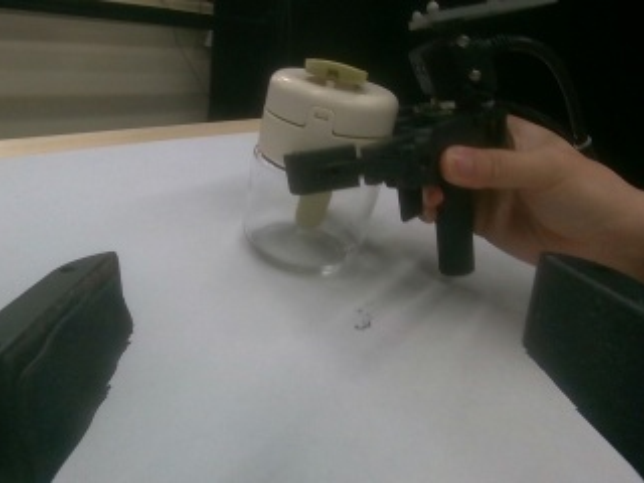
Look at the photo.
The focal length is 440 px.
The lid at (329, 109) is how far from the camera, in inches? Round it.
9 in
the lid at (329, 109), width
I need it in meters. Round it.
0.05 m
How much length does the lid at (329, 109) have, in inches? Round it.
3 in
